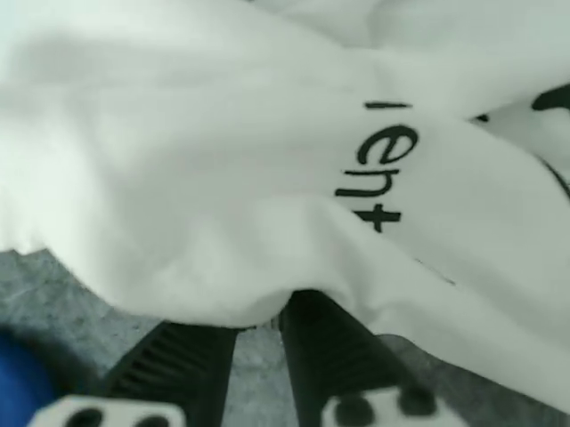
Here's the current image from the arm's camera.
Prompt: I'd like the distance from the camera to the spot at <149, 395>. Answer in metres.
Response: 0.097

Prompt: From where this photo was taken, how far away is the spot at <52, 384>? Answer in metres.
Response: 0.131

Prompt: I need to know: is the spot at <186, 358> over 0.24 m from the camera?
Response: No

Prompt: I'd like the distance from the camera to the spot at <166, 384>. Answer in metres.
Response: 0.101

Prompt: please estimate depth for the spot at <52, 413>
Answer in metres.
Response: 0.086

Prompt: distance from camera to the spot at <427, 406>? Answer in metres.
Response: 0.090

Prompt: How far into the scene is the spot at <195, 324>, counting from the camera? Answer in metres.
Response: 0.128

